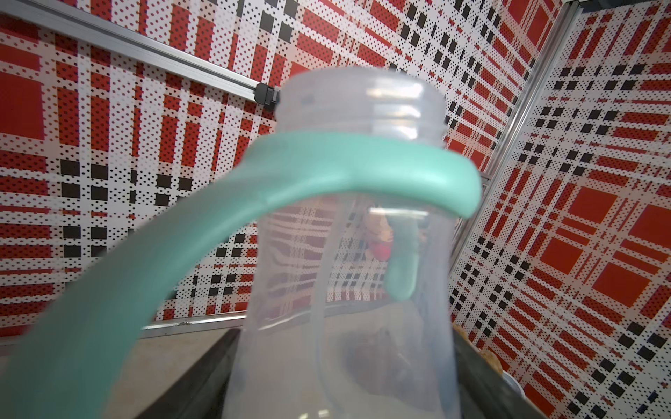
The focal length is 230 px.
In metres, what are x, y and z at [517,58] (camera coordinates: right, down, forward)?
(0.501, -0.391, 0.659)

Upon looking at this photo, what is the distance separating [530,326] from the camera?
0.68 metres

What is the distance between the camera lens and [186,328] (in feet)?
1.59

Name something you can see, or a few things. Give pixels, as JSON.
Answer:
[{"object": "clear bottle", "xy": [344, 308]}, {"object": "teal handle ring", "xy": [327, 174]}]

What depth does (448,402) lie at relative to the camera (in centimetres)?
6.5

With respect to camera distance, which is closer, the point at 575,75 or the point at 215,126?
the point at 215,126

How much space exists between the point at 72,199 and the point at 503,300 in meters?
1.04

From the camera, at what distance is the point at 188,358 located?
423mm

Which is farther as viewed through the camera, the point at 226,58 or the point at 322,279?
the point at 226,58

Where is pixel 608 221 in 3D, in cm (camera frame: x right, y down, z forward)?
(65.9, 3.2, 57.4)

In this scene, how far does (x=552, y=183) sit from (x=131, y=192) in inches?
39.14

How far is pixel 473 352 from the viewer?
77 millimetres

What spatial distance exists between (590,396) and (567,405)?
6.1 centimetres

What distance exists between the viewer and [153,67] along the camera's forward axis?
336mm

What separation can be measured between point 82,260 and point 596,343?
1095 millimetres

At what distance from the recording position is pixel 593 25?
64.0cm

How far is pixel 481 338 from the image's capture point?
2.552 feet
